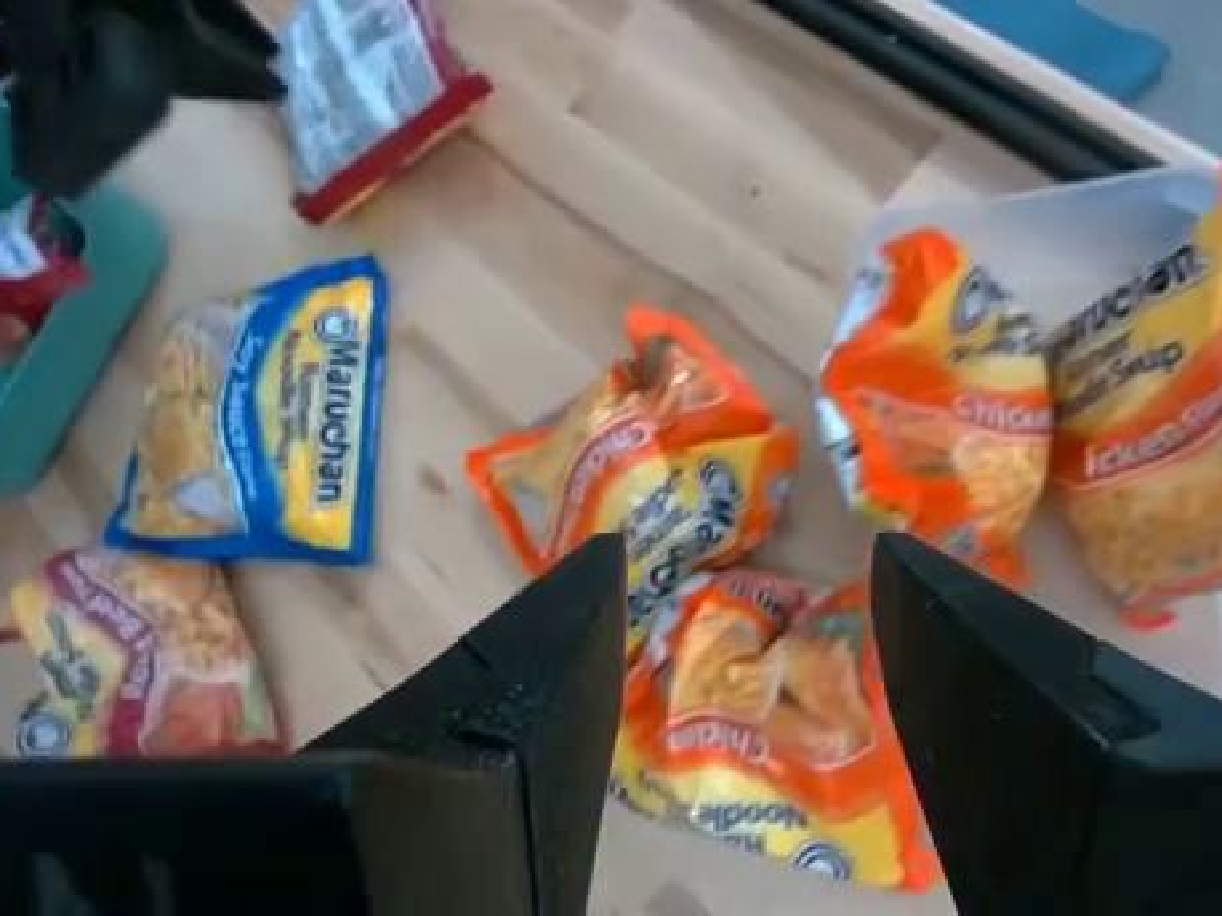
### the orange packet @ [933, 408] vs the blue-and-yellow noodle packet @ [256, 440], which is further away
The blue-and-yellow noodle packet

